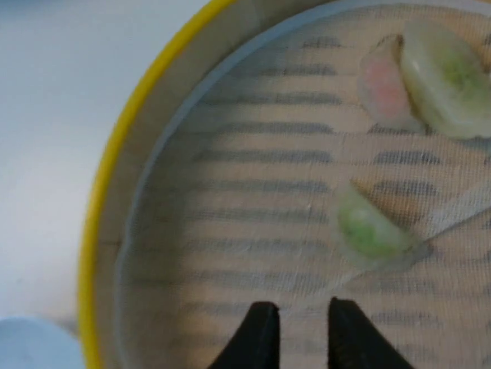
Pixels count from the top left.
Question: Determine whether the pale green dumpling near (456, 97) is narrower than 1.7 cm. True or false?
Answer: false

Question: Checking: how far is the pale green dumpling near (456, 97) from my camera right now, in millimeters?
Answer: 212 mm, roughly.

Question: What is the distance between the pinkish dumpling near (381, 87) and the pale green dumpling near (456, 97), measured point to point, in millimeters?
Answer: roughly 32 mm

